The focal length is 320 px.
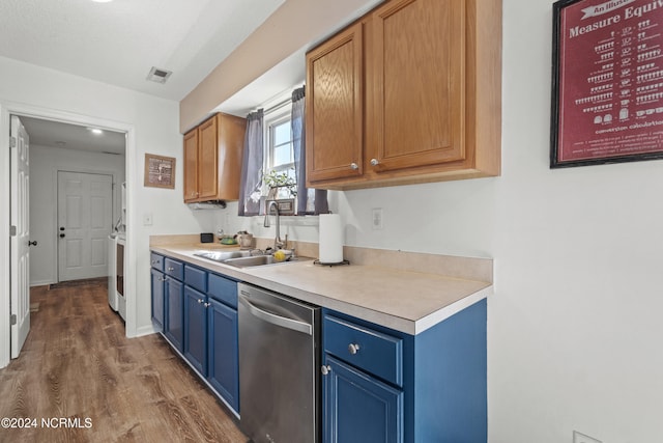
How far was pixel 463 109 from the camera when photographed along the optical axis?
1146 mm

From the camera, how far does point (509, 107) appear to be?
51.1 inches

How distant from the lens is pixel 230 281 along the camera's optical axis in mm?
1750

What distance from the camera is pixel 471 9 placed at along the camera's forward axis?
3.73ft

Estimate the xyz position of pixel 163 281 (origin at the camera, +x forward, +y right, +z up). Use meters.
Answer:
(2.79, -1.48, -0.53)

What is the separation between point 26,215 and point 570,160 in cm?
427

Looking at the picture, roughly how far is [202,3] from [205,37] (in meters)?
0.38

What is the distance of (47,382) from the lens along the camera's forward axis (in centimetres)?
221

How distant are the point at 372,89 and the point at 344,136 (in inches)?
9.8

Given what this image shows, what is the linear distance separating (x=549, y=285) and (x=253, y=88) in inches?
83.7

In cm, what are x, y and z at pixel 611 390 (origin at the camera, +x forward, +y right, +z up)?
(106, 94, -56)

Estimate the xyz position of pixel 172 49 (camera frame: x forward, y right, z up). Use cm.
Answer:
(237, -119, 129)

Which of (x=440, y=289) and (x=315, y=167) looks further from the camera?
(x=315, y=167)

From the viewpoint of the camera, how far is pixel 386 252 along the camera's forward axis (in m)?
1.73

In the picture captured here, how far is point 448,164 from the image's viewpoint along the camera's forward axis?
119cm

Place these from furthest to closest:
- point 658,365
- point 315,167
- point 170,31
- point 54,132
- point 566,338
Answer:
point 54,132 > point 170,31 > point 315,167 > point 566,338 > point 658,365

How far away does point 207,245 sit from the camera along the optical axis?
3.15 meters

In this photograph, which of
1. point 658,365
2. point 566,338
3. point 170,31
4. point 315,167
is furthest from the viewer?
point 170,31

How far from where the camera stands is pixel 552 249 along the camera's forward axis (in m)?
1.19

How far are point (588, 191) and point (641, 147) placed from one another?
18 centimetres

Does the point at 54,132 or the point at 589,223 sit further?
the point at 54,132

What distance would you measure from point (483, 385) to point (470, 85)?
119 centimetres
